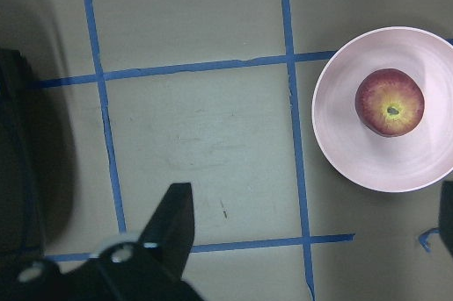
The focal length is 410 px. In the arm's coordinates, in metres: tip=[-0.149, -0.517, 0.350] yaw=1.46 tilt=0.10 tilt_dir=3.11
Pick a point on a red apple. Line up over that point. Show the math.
Red apple: at (389, 102)
Where the gripper would land: (304, 93)
Error right in the image: about 0.089 m
Error up in the image: about -0.003 m
Image right, in the arm's axes = (cos(yaw), sin(yaw)) = (cos(1.46), sin(1.46)) = (0.111, 0.994)
Image up, in the arm's axes = (-sin(yaw), cos(yaw)) = (-0.994, 0.111)
Move = error right * image right + error up * image up = 0.089 * (0.111, 0.994) + (-0.003) * (-0.994, 0.111) = (0.013, 0.088) m
Goal = tip + move = (-0.149, -0.517) + (0.013, 0.088) = (-0.136, -0.429) m
Distance to move = sqrt(0.013^2 + 0.088^2) = 0.089 m
Already lined up (within 0.02 m)? 0.089 >= 0.02, so no
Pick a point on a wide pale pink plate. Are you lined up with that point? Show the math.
Wide pale pink plate: at (436, 138)
Where the gripper would land: (304, 93)
Error right in the image: about 0.161 m
Error up in the image: about -0.058 m
Image right, in the arm's axes = (cos(yaw), sin(yaw)) = (cos(1.46), sin(1.46)) = (0.111, 0.994)
Image up, in the arm's axes = (-sin(yaw), cos(yaw)) = (-0.994, 0.111)
Move = error right * image right + error up * image up = 0.161 * (0.111, 0.994) + (-0.058) * (-0.994, 0.111) = (0.076, 0.154) m
Goal = tip + move = (-0.149, -0.517) + (0.076, 0.154) = (-0.073, -0.363) m
Distance to move = sqrt(0.076^2 + 0.154^2) = 0.172 m
Lined up (within 0.02 m)? 0.172 >= 0.02, so no
